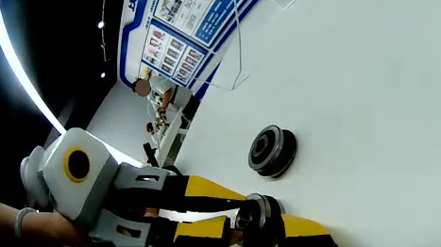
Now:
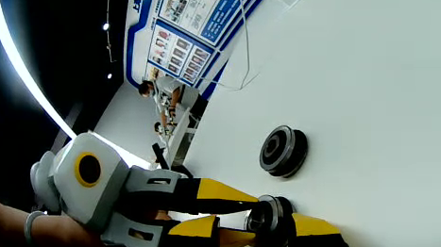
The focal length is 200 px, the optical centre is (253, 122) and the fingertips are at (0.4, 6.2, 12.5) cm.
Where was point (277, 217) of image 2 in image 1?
[265, 215]
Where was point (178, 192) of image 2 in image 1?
[167, 190]
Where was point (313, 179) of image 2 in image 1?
[302, 179]
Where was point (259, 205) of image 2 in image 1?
[247, 203]
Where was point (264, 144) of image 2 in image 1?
[253, 144]
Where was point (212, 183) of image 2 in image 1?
[201, 180]
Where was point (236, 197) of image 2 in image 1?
[224, 195]
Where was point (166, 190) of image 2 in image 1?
[155, 188]
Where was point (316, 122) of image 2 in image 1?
[306, 121]
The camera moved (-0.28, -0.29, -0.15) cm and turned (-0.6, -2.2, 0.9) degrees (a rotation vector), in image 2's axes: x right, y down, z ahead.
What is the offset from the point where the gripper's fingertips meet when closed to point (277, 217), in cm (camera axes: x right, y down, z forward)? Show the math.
Match in image 1: (265, 215)
Lens distortion: small
Without the rotation = (265, 215) rotated by (0.6, 2.2, -0.9) degrees = (274, 212)
Shift in y = 212 - 217 = -5 px, too small to triangulate
Estimated depth ≈ 11.9 cm
Right of the camera ≈ 1.5 cm
Down from the camera ≈ 6.1 cm
Offset = (right, down, depth) - fingertips = (1.5, 6.1, 11.9) - (0.4, 6.2, 12.5) = (1.1, -0.1, -0.6) cm
Between the fingers? yes
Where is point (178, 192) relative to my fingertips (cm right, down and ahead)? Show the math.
Match in image 1: (167, 190)
Lens distortion: too large to triangulate
Estimated depth ≈ 14.5 cm
Right of the camera ≈ -6.0 cm
Down from the camera ≈ 5.6 cm
Offset = (right, down, depth) - fingertips = (-6.0, 5.6, 14.5) - (0.4, 6.2, 12.5) = (-6.4, -0.6, 2.0) cm
Between the fingers? no
